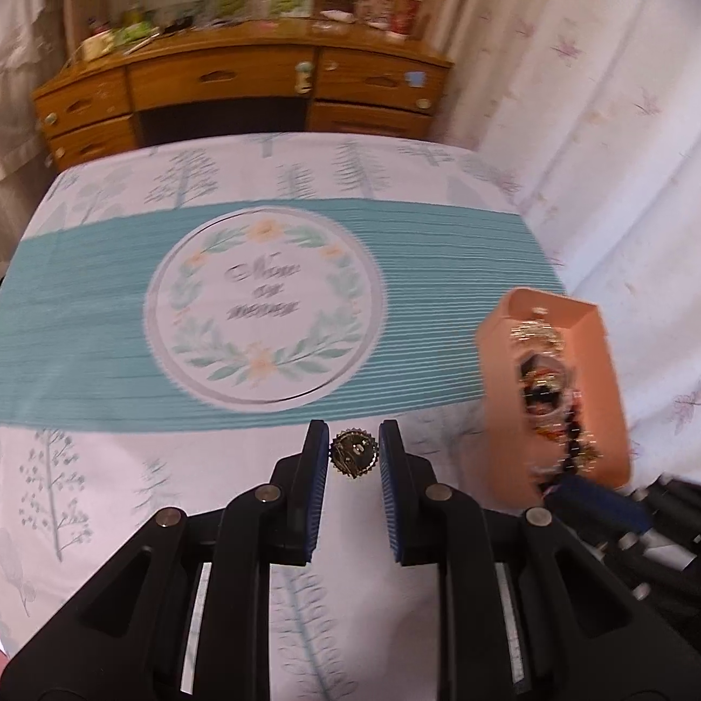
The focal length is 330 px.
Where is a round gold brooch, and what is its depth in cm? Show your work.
Pixel: (354, 453)
Edges: (337, 471), (370, 433)
Size in the image = √((370 - 337)² + (471 - 433)²) = 50 px
True size ≈ 2.0 cm
Depth = focal length · true size / size in the image = 330 · 2.0 / 50 = 13.2 cm
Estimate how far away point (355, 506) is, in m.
0.198
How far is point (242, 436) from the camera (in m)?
0.207
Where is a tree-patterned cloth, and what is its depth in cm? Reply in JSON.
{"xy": [94, 432], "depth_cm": 18.3}
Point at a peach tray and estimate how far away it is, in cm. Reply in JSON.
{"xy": [606, 389], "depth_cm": 24.1}
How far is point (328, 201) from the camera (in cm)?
32.8
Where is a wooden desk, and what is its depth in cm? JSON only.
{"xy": [234, 92], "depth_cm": 62.8}
